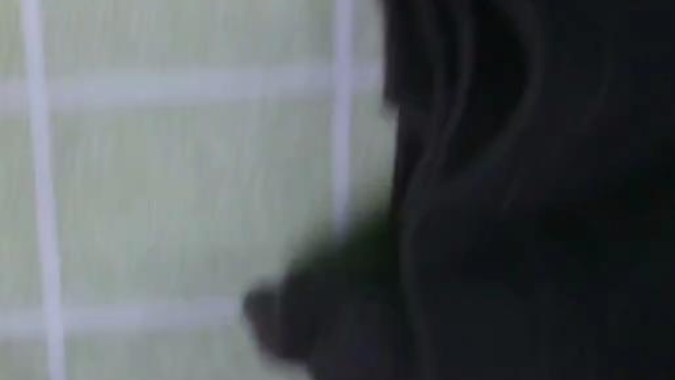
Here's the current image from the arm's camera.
Q1. Looking at this photo, what's the depth of the spot at (462, 24), in cm? Digits only.
A1. 18.7

Q2. Give the depth of the spot at (81, 362) relative to the camera. Give it in cm. Digits only.
A2. 19.0

Q3. How far is the spot at (375, 379) from where the picture was taken, in cm? Digits only.
A3. 20.1

Q4. Looking at this photo, what's the depth of the spot at (72, 351), in cm? Digits only.
A4. 18.9

Q5. What is the distance between the camera and the spot at (581, 311), in cm? Digits only.
A5. 20.1

Q6. is the spot at (163, 64) closer than 9 cm to the camera
A6. No

Q7. How far is it from the spot at (375, 379) over to the spot at (517, 345), in cm? Digits only.
A7. 2.4

